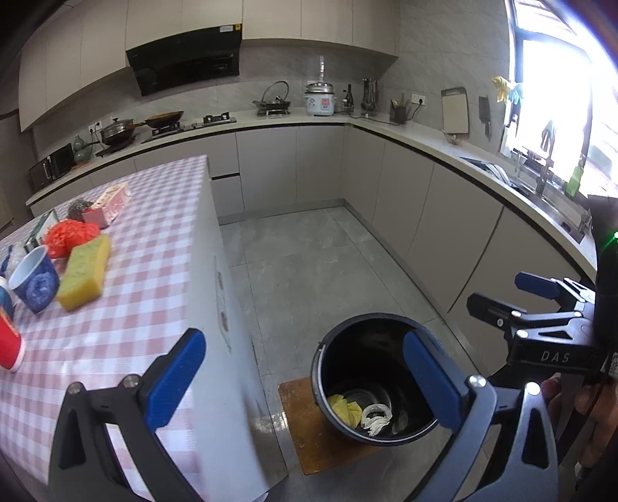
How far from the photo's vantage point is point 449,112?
3.908 feet

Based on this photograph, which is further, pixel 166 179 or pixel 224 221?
pixel 224 221

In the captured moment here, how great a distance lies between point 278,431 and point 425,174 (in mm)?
1376

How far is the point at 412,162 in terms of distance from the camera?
1.100 m

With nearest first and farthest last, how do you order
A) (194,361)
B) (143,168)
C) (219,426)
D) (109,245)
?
(194,361) → (219,426) → (109,245) → (143,168)

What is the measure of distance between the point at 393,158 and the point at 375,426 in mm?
1347

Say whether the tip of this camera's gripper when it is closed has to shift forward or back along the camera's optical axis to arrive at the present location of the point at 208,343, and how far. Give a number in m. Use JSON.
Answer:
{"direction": "forward", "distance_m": 0.106}

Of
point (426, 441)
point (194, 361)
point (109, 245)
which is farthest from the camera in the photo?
point (426, 441)

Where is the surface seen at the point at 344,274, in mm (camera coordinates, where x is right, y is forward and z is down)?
(264, 1452, 69)

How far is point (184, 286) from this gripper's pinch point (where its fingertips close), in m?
0.125

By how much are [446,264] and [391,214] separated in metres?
0.521

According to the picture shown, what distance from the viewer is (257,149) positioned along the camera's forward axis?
1537mm

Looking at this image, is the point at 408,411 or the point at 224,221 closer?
the point at 408,411

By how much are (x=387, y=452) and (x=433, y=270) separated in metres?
0.949

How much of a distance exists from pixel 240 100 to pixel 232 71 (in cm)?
30.4

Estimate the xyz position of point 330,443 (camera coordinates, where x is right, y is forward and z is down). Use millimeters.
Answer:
(64, 422, 410)

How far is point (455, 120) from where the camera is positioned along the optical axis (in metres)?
1.167

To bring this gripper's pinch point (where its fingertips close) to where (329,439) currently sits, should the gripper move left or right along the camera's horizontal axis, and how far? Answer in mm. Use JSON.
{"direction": "right", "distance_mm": 64}

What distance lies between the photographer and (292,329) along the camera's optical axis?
115.5cm

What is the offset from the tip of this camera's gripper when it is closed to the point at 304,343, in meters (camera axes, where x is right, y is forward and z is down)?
(0.013, 0.966, 0.354)

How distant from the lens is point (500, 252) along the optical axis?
70.8cm

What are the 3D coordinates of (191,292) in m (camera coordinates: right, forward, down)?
(-0.104, 0.205, 0.027)

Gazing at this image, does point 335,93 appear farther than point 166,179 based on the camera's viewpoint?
Yes

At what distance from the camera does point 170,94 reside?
140.5 cm

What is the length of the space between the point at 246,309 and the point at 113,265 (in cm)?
106.5

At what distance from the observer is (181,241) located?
0.810 ft

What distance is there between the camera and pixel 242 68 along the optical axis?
1.467m
